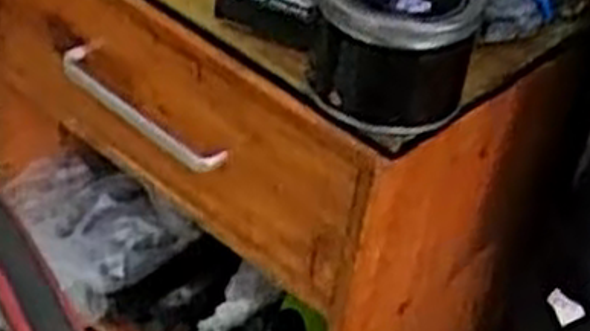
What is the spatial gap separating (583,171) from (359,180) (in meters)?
0.263

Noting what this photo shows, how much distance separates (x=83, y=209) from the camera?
1373mm

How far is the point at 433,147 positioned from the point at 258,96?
156mm

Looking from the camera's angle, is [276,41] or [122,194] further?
[122,194]

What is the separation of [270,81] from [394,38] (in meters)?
0.129

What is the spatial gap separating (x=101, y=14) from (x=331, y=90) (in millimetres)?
311

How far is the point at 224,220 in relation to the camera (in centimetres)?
112.3

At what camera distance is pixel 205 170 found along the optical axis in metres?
1.101

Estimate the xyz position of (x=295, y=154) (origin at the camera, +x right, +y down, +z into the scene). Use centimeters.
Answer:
(0.0, -0.9, 102.5)

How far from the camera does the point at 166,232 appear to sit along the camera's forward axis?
4.408ft

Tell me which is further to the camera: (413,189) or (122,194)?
(122,194)

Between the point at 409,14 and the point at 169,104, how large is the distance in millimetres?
302

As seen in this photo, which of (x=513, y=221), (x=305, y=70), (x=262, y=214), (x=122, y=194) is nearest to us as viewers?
(x=305, y=70)

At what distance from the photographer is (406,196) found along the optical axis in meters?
1.005

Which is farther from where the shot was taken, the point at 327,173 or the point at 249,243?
the point at 249,243

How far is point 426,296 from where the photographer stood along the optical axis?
1.163 m

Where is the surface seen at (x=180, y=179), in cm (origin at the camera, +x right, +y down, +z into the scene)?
(-10.8, 1.3, 112.0)

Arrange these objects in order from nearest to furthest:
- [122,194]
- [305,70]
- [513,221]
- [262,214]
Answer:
[305,70] → [262,214] → [513,221] → [122,194]

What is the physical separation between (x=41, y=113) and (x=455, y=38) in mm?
529

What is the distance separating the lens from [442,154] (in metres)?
1.014

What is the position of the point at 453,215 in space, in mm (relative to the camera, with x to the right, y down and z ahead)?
(149, 47, 1132)

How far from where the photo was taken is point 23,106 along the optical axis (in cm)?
131.6

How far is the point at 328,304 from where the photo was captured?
1.037m
